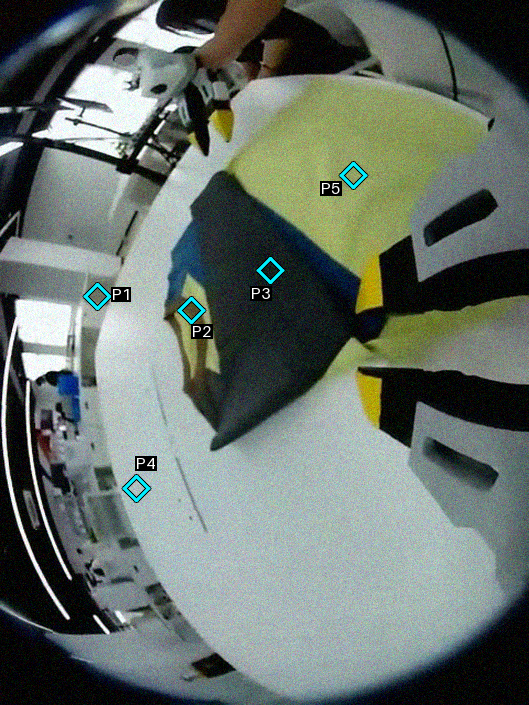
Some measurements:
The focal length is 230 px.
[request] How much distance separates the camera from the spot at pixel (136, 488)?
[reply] 17.7 inches
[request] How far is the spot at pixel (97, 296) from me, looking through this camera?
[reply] 132.8 inches
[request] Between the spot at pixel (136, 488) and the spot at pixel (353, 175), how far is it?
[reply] 28.1 inches
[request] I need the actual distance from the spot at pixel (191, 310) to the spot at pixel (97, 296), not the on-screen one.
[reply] 166.9 inches
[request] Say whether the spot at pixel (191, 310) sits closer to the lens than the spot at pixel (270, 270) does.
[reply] No
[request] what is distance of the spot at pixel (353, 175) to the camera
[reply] 6.0 inches
